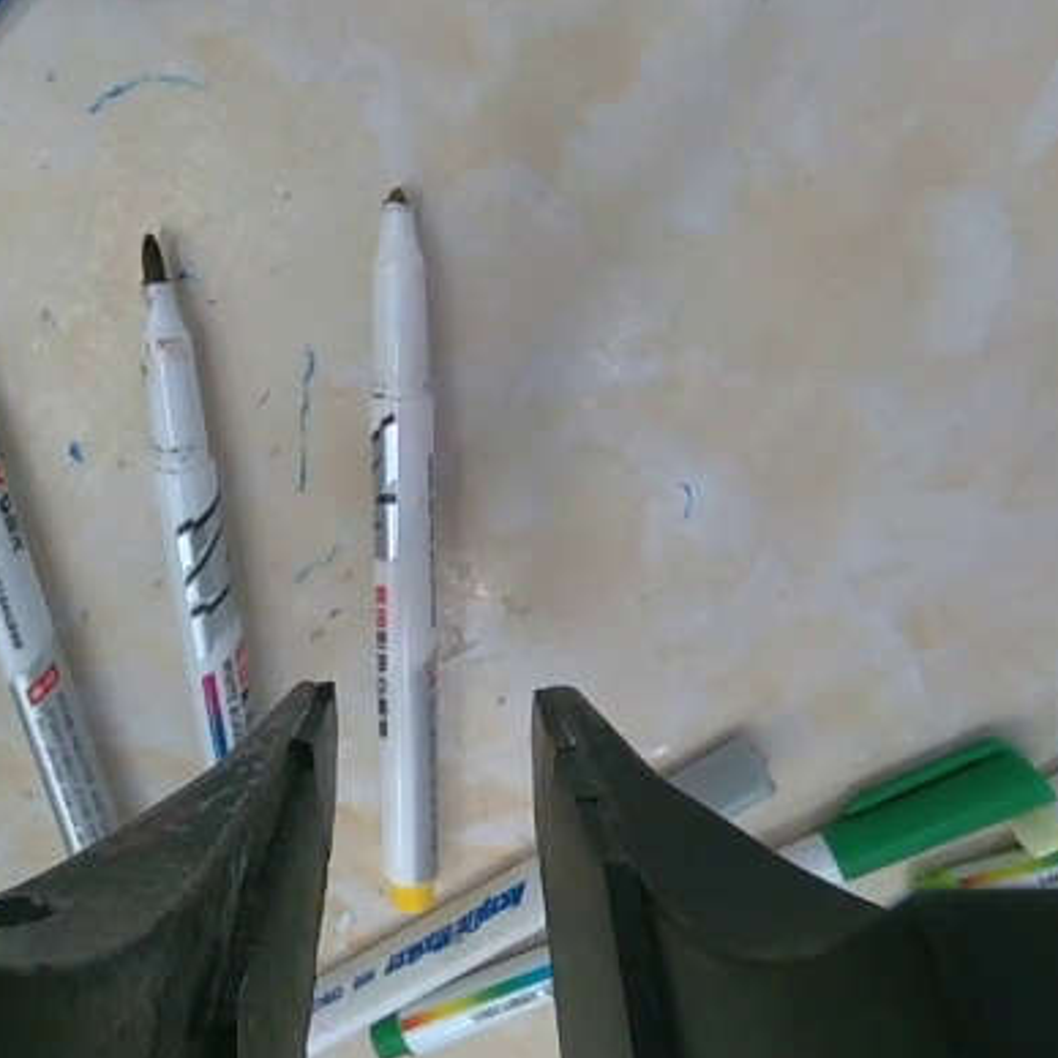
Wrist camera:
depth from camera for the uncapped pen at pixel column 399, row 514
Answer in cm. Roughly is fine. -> About 17 cm.
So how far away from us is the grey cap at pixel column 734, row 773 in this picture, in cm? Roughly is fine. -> About 20 cm from the camera.
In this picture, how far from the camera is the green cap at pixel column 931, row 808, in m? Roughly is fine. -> It's about 0.20 m away.
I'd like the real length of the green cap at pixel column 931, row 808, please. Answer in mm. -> My estimate is 40 mm.
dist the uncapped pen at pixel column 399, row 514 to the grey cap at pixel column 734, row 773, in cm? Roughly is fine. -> About 8 cm, straight-line.
